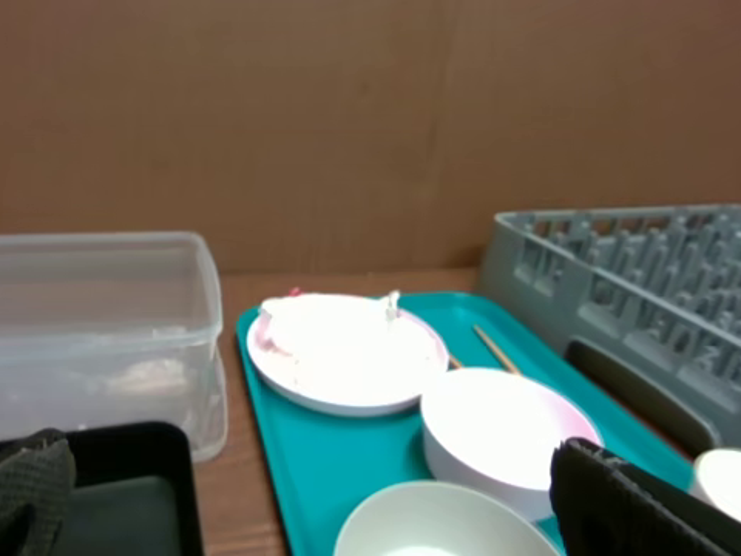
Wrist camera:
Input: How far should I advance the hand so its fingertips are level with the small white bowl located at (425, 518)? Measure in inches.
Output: 5.0
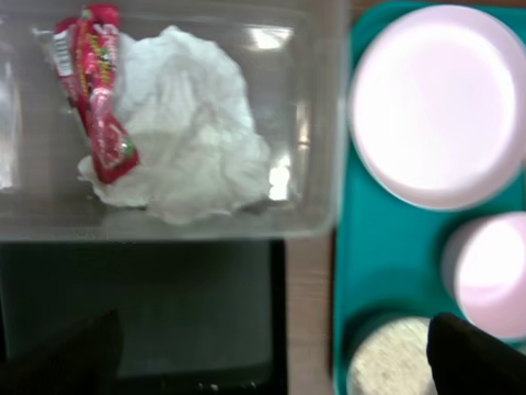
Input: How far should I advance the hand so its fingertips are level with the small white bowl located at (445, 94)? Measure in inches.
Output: 11.1
